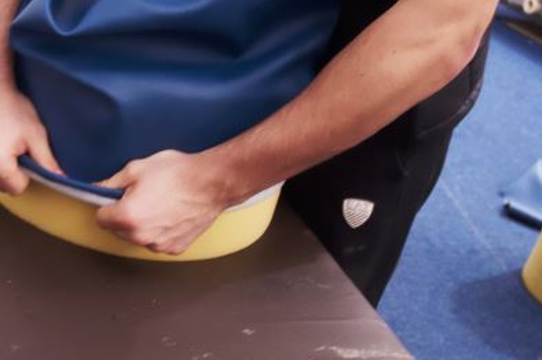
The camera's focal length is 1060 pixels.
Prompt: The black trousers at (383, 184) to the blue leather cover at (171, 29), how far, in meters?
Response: 0.422 m

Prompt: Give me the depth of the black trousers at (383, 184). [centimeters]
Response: 138.4 cm

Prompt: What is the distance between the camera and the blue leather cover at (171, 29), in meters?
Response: 1.088 m

